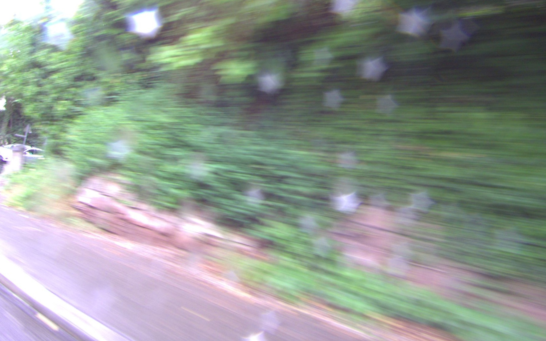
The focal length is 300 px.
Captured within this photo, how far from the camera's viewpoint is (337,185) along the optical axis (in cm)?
387

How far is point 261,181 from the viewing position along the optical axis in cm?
440

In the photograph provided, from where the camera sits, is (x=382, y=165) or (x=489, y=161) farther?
(x=382, y=165)

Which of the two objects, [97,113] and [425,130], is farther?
[97,113]

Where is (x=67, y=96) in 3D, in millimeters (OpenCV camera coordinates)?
(-4429, -1539, 6500)

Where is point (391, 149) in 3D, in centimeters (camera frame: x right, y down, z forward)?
(136, -23, 354)

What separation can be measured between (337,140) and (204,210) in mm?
2044

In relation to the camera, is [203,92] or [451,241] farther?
[203,92]

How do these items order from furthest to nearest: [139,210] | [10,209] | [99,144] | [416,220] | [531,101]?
[10,209]
[99,144]
[139,210]
[416,220]
[531,101]

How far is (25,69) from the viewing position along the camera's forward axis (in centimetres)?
712

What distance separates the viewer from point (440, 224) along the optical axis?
324cm

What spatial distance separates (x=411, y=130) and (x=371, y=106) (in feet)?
1.87

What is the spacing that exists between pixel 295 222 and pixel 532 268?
2.27 m

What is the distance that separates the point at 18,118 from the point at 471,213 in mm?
32537

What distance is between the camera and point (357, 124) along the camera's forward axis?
12.5 feet

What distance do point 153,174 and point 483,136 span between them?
4206 mm

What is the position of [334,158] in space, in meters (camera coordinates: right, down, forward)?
(0.78, -0.14, 3.88)

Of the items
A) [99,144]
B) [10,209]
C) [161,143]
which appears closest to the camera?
[161,143]

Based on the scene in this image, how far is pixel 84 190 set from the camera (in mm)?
5450

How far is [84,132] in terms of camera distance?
5992 mm

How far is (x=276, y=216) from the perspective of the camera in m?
4.12

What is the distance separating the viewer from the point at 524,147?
2770 millimetres

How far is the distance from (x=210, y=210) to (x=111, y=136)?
250 centimetres
